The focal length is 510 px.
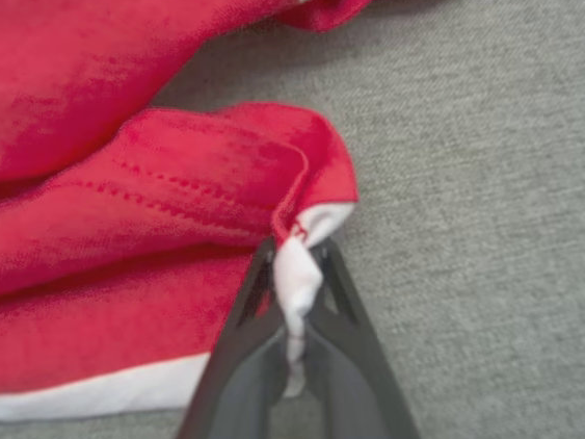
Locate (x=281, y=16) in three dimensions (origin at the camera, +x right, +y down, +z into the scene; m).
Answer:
(-0.002, -0.047, 0.116)

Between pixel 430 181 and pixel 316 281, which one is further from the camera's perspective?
pixel 430 181

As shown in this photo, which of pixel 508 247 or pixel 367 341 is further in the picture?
pixel 508 247

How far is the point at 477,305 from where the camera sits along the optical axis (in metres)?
0.094

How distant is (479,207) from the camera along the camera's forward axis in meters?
0.101

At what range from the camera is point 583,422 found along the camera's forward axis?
85 mm

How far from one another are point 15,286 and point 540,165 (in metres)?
0.103

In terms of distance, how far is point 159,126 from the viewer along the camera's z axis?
93 mm

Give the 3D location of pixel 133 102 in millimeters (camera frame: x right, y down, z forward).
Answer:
(-29, -21, 93)

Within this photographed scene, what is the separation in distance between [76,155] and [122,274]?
2.4cm

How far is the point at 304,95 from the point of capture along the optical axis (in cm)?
11.6

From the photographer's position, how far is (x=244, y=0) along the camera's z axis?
0.093 meters

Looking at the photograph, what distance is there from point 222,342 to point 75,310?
3.5 cm

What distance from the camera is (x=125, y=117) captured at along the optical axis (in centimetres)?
9.3

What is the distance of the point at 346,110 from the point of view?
0.372 ft

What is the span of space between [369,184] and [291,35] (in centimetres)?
4.5

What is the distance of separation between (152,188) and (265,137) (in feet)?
0.072

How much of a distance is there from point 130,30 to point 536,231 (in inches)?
3.27

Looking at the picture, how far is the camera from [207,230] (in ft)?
0.296

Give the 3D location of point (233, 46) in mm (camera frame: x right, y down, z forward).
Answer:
(-14, -42, 124)
